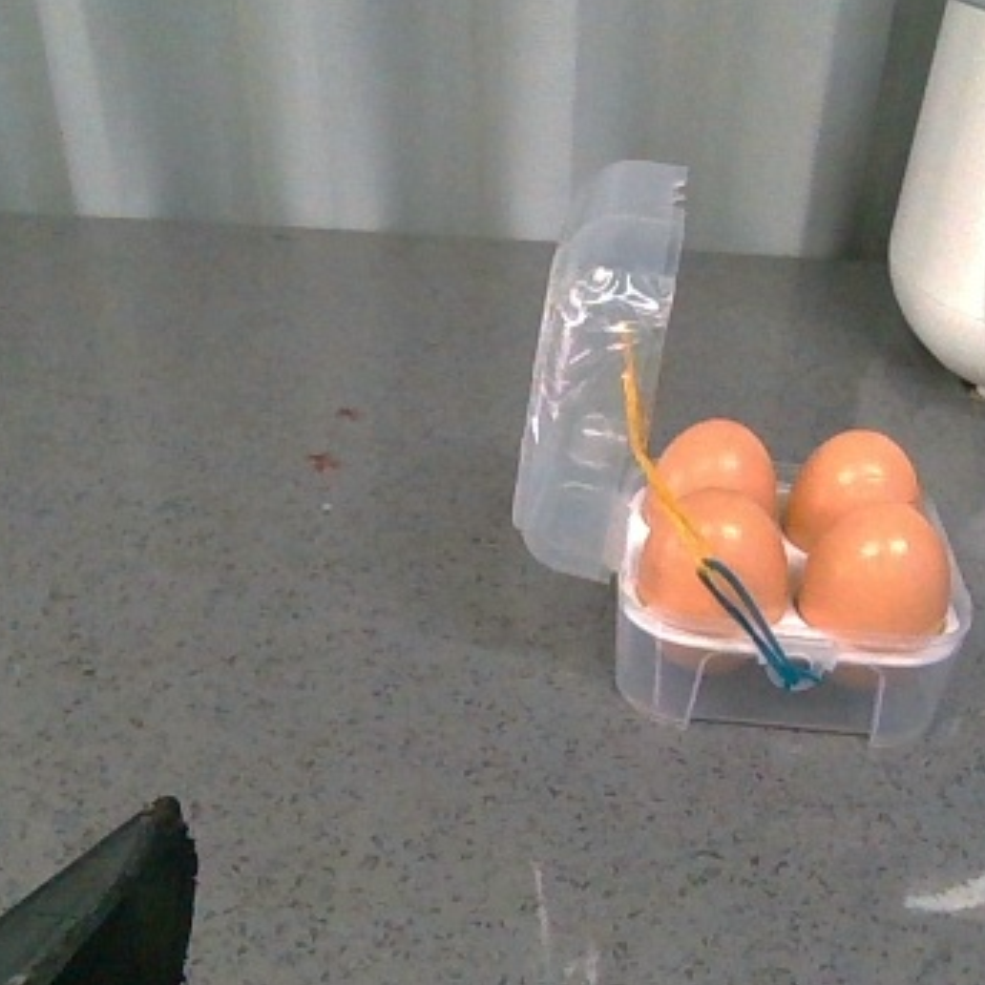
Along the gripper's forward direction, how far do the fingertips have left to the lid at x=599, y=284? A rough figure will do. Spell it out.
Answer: Twenty-four centimetres.
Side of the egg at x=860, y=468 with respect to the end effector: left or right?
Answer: Right.
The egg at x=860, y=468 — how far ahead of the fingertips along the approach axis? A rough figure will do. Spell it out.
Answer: Twenty-four centimetres.
